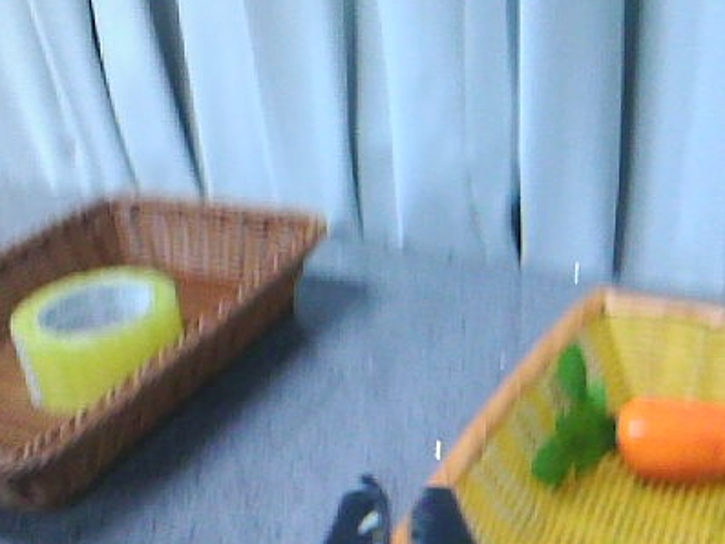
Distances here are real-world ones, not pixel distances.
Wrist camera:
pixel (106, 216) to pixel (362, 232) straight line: 9.1 in
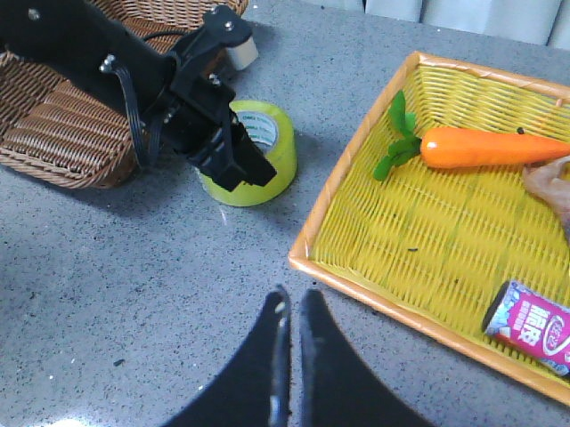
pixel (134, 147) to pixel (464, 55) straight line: 17.2 in
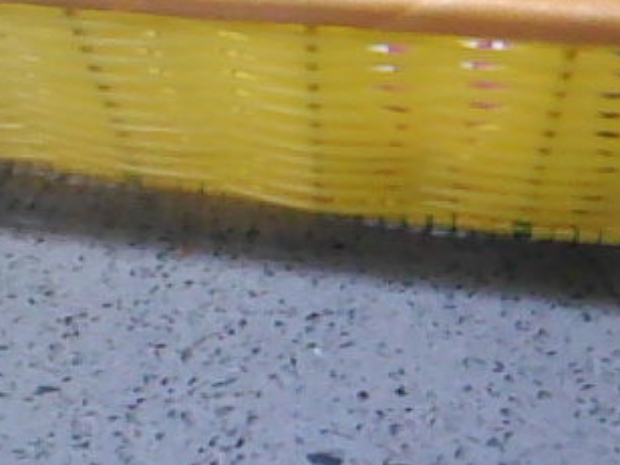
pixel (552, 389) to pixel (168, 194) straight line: 4.2 in
